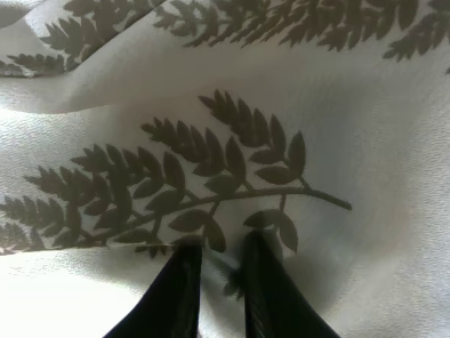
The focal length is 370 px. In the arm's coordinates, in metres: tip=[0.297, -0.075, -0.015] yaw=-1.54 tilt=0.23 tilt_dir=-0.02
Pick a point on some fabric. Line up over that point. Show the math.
Fabric: pixel (308, 85)
Going straight down, the gripper lands at: (222, 266)
Gap right in the picture ≈ 0.019 m
Gap up in the picture ≈ 0.046 m
Picture right, in the arm's axes = (cos(yaw), sin(yaw)) = (cos(-1.54), sin(-1.54)) = (0.031, -1.000)
Picture up, in the arm's axes = (-sin(yaw), cos(yaw)) = (1.000, 0.031)
Move = gap right × picture right + gap up × picture up = 0.019 × (0.031, -1.000) + 0.046 × (1.000, 0.031) = (0.047, -0.018) m
Target = tip + move = (0.297, -0.075) + (0.047, -0.018) = (0.344, -0.093) m
Distance to move = √(0.047² + (-0.018)²) = 0.050 m
Lined up before the move (within 0.02 m)? 0.050 ≥ 0.02, so no
